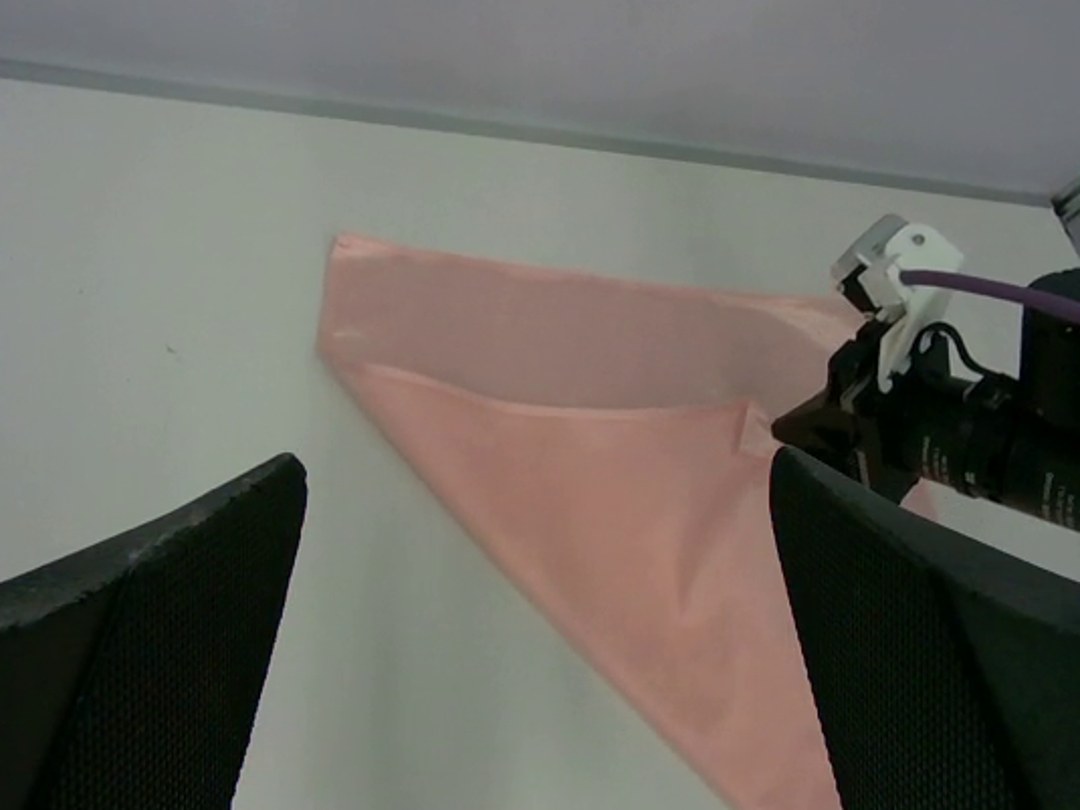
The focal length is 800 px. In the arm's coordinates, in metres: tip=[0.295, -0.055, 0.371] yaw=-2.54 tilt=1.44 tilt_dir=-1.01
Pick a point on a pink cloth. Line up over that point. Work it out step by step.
Pink cloth: at (582, 413)
Going straight down, the gripper lands at: (358, 716)
Offset right in the image: about 0.138 m
Offset up in the image: about 0.208 m
Image right, in the arm's axes = (cos(yaw), sin(yaw)) = (cos(-2.54), sin(-2.54)) = (-0.824, -0.566)
Image up, in the arm's axes = (-sin(yaw), cos(yaw)) = (0.566, -0.824)
Move = offset right * image right + offset up * image up = 0.138 * (-0.824, -0.566) + 0.208 * (0.566, -0.824) = (0.004, -0.249) m
Goal = tip + move = (0.295, -0.055) + (0.004, -0.249) = (0.299, -0.304) m
Length of the move = sqrt(0.004^2 + (-0.249)^2) = 0.249 m
Lined up before the move (within 0.02 m)? 0.249 >= 0.02, so no
